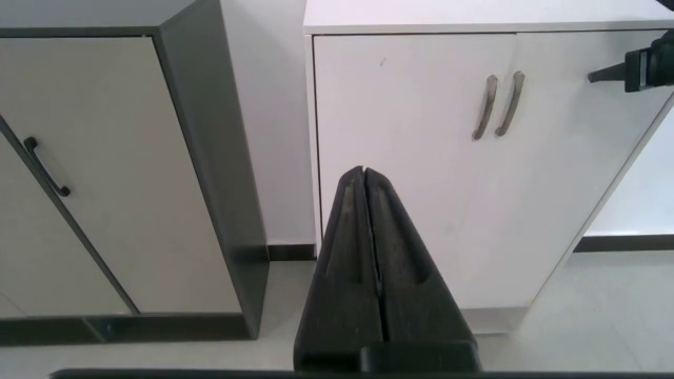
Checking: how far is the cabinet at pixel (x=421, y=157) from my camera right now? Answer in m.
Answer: 0.500
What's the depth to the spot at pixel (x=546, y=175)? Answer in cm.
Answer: 52.6
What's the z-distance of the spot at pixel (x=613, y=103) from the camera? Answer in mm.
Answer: 450
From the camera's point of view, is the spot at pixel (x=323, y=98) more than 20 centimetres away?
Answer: yes
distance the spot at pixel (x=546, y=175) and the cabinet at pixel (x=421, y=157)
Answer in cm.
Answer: 20.0
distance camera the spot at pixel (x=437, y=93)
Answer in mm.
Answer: 437
